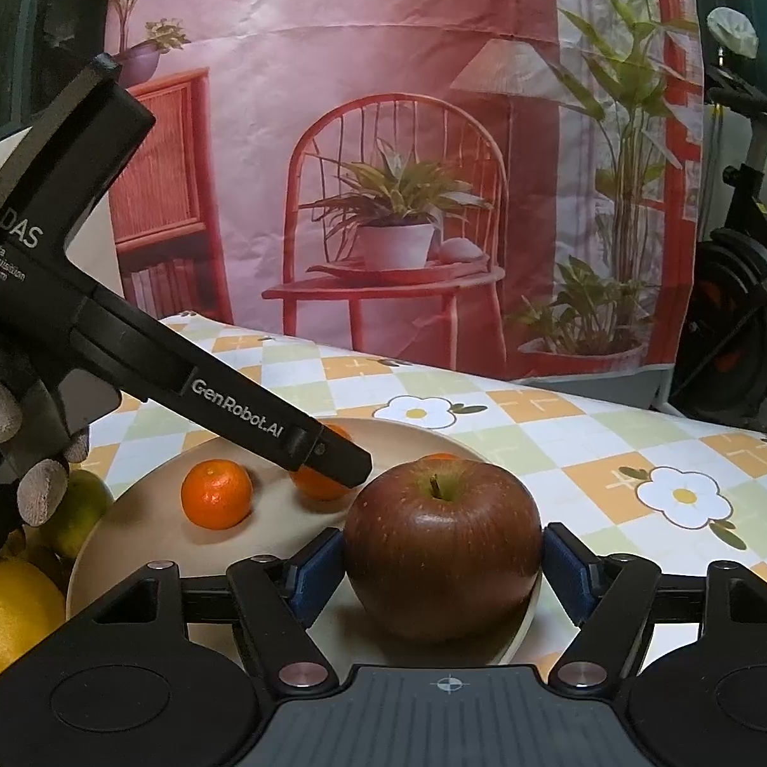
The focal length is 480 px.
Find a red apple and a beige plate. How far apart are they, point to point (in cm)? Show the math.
Red apple: pixel (442, 541), depth ≈ 11.9 cm
Beige plate: pixel (146, 526), depth ≈ 19.7 cm
Difference in the image plane ≈ 14.8 cm
Depth difference = 19.7 - 11.9 = 7.8 cm
Straight-line distance = √(difference in the image plane² + depth difference²) = √(14.8² + 7.8²) = 16.7 cm
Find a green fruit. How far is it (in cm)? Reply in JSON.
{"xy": [86, 501], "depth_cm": 17.7}
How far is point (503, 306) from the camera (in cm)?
94.4
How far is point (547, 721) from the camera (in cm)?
4.9
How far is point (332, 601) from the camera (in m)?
0.175
